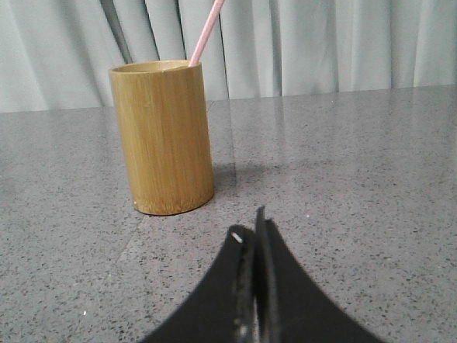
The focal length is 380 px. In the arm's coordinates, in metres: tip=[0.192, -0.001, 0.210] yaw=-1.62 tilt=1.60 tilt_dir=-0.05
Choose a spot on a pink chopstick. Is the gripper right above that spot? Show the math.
Pink chopstick: pixel (209, 21)
Where the gripper would land: below the picture
Gap right in the picture: about -0.028 m
Gap up in the picture: about 0.251 m
Picture right, in the arm's axes = (cos(yaw), sin(yaw)) = (cos(-1.62), sin(-1.62)) = (-0.049, -0.999)
Picture up, in the arm's axes = (-sin(yaw), cos(yaw)) = (0.999, -0.049)
Move = gap right * picture right + gap up * picture up = -0.028 * (-0.049, -0.999) + 0.251 * (0.999, -0.049) = (0.252, 0.016) m
Goal = tip + move = (0.192, -0.001) + (0.252, 0.016) = (0.444, 0.015) m
Length of the move = sqrt(0.252^2 + 0.016^2) = 0.253 m
Lined up (within 0.02 m)? 0.253 >= 0.02, so no
